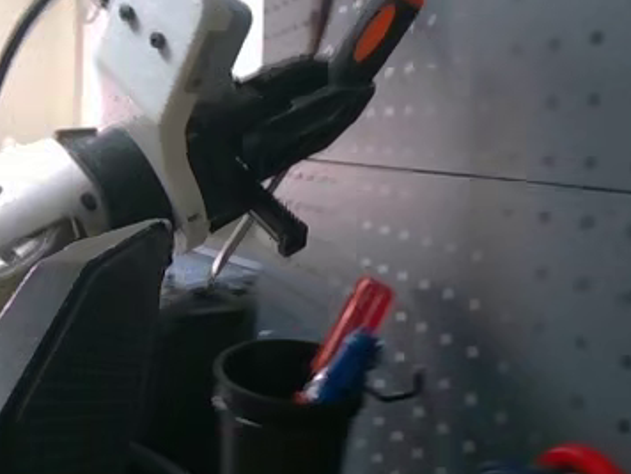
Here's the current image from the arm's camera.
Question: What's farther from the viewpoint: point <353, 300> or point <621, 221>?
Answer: point <353, 300>

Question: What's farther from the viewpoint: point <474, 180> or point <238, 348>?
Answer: point <238, 348>

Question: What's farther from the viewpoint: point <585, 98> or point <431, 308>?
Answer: point <431, 308>

